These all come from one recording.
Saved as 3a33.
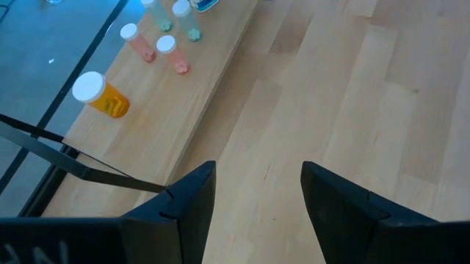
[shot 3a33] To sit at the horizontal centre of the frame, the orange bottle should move right.
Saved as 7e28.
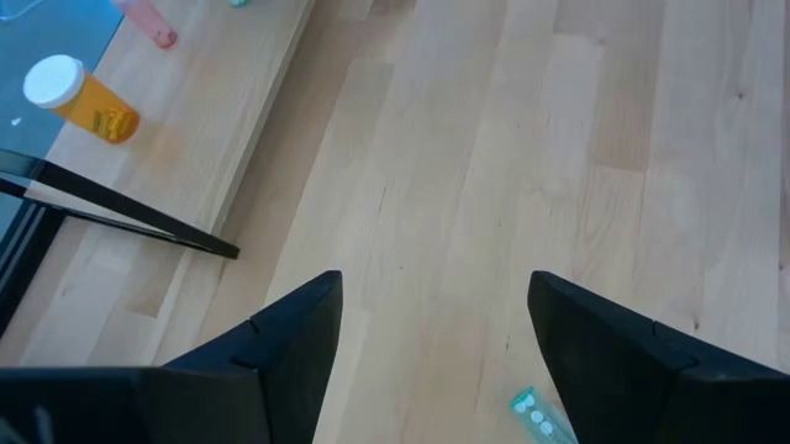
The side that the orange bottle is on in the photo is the left.
